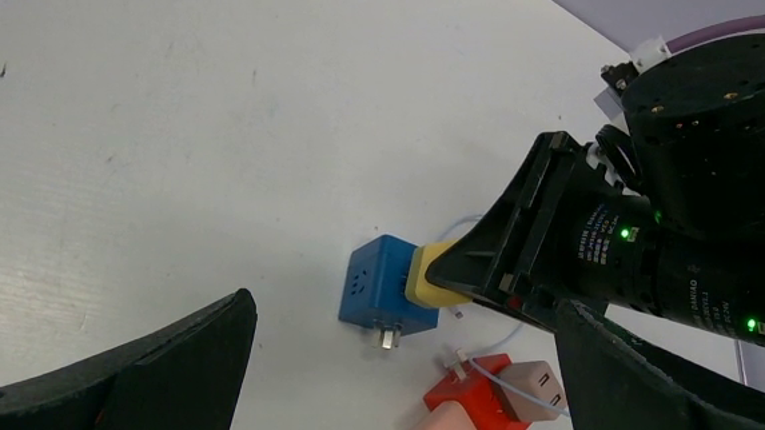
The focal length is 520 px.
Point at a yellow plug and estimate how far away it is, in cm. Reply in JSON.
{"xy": [422, 293], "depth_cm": 35.2}
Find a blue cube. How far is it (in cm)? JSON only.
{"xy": [375, 302], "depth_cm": 37.4}
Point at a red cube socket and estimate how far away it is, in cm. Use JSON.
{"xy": [473, 393], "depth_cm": 40.0}
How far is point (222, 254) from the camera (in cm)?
37.9
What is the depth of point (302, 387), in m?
0.387
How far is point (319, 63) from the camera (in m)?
0.474
